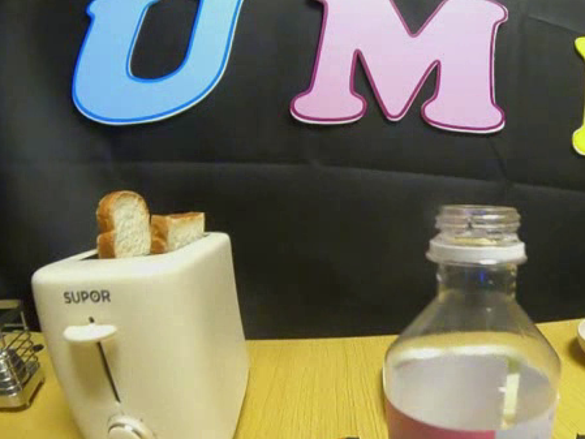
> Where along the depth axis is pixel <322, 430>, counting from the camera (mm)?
297 millimetres.
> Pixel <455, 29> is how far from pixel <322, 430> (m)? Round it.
It comes to 0.67 metres.
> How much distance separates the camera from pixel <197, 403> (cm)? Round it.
Depth: 24 centimetres.
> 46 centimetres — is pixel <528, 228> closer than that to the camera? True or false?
False.
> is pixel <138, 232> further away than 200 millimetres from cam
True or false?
True.
